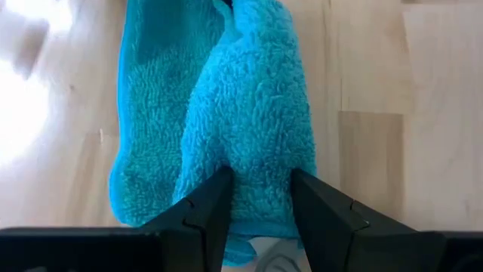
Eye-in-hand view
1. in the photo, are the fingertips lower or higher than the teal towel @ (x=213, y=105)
lower
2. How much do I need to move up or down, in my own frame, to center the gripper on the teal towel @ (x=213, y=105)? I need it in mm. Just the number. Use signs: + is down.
-33
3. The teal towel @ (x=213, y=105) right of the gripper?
no
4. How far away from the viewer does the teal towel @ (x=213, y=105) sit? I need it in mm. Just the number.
105
